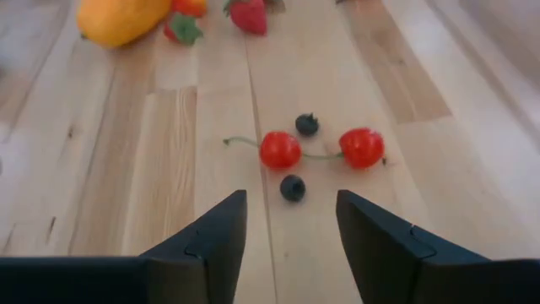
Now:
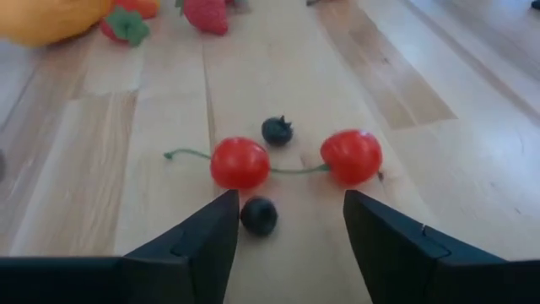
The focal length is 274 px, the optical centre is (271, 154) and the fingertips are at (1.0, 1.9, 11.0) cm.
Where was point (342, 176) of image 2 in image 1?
[353, 162]
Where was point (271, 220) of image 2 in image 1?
[301, 190]
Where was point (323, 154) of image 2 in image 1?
[341, 145]
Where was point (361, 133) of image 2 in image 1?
[370, 132]
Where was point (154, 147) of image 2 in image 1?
[215, 133]
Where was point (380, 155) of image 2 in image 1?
[383, 148]
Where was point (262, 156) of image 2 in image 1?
[296, 145]
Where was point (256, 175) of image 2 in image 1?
[291, 159]
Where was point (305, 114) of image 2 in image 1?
[329, 109]
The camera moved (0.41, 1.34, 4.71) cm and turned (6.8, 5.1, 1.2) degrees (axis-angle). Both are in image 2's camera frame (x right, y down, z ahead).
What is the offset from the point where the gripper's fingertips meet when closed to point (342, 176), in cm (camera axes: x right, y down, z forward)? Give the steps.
In image 1: (353, 162)
Lens distortion: small
With the camera's turn undone = (353, 162) rotated by (-6.8, -5.1, -1.2) degrees = (328, 193)
Shift in y = 193 - 176 = 17 px
Pixels from centre = 193 - 154 = 39 px
Depth = (focal length * move down - pixels from centre * move ahead) / shift = (274 * 1.34 - 39 * 4.71) / 17 = (367.16 - 183.69) / 17 = 183.47 / 17 = 10.8 cm
Right of the camera = (x - centre x) * depth / focal length = (342 - 271) * 10.8 / 274 = 2.8 cm
Down from the camera = (y - centre y) * depth / focal length = (176 - 154) * 10.8 / 274 = 0.9 cm
Offset = (right, down, depth) - fingertips = (2.8, 0.9, 10.8) - (1.0, 1.9, 11.0) = (1.8, -1.0, -0.2) cm
If I closed now, would that point be between the fingertips? maybe
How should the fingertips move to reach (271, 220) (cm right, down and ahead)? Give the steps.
In image 1: (301, 190)
Lens distortion: small
With the camera's turn undone = (301, 190) rotated by (-6.8, -5.1, -1.2) degrees = (278, 223)
Shift in x = 278 - 271 = 7 px, too small to triangulate
Estimated depth: about 11.0 cm
Right of the camera = (x - centre x) * depth / focal length = (271 - 271) * 11.0 / 274 = 0.0 cm
Down from the camera = (y - centre y) * depth / focal length = (220 - 154) * 11.0 / 274 = 2.6 cm
Offset = (right, down, depth) - fingertips = (0.0, 2.6, 11.0) - (1.0, 1.9, 11.0) = (-1.0, 0.7, 0.0) cm
If I closed now, would that point be between the fingertips? yes
